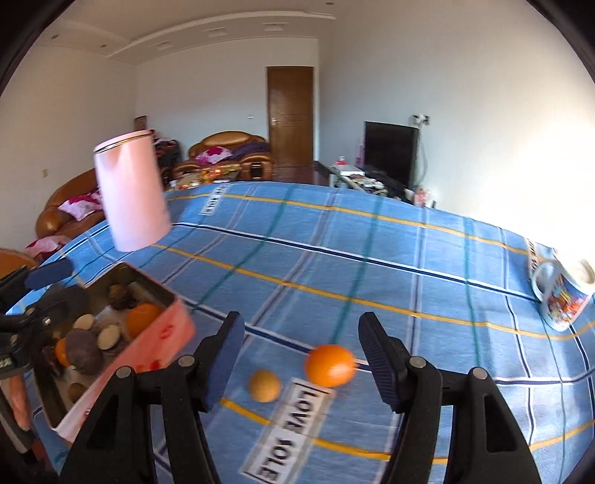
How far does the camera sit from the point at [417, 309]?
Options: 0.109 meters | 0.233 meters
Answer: 0.233 meters
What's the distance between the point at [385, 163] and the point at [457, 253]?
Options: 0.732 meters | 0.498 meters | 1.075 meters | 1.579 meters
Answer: 1.579 meters
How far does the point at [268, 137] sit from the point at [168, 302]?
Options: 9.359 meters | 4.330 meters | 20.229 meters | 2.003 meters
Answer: 4.330 meters
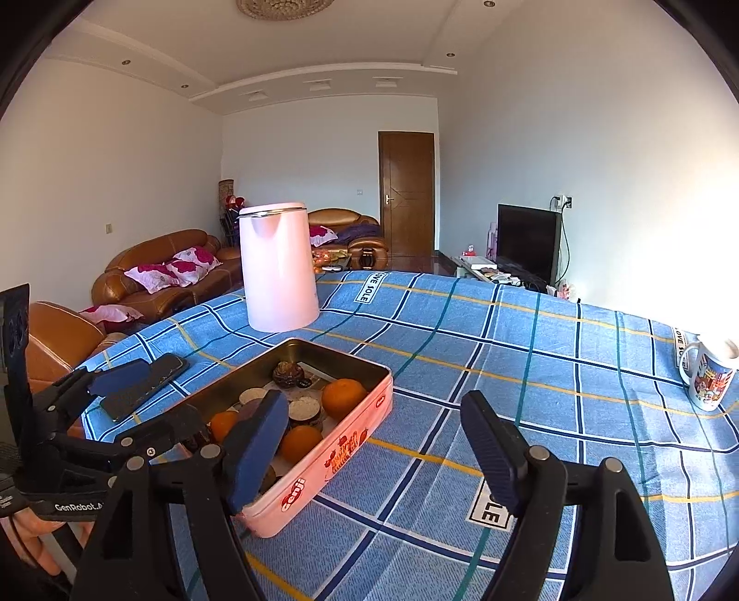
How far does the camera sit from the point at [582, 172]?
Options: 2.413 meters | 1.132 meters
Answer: 1.132 meters
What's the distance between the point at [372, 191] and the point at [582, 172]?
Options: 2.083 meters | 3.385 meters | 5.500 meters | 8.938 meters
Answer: 3.385 meters
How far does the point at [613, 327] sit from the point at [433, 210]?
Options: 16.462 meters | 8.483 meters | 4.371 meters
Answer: 4.371 meters
